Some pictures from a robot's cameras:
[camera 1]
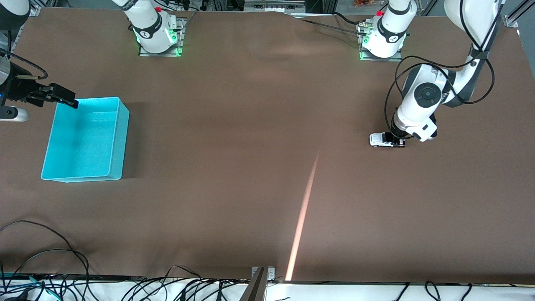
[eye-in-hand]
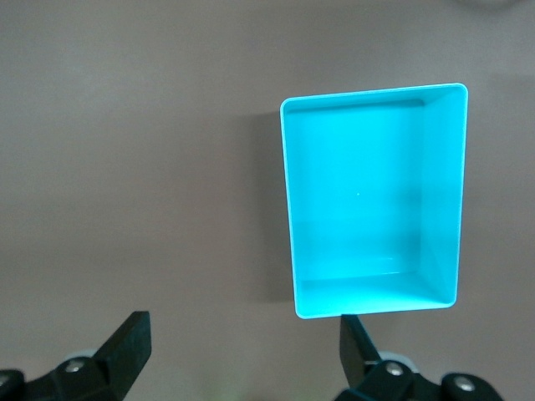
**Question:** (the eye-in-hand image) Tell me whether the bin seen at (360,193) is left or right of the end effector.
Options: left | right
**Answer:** right

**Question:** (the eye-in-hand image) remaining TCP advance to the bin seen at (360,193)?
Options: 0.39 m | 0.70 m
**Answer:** 0.39 m

